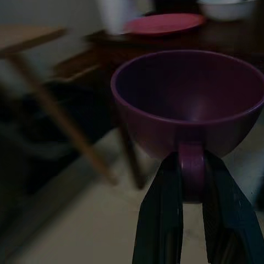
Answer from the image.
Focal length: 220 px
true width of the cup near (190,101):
7.8 cm
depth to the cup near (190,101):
17.7 cm
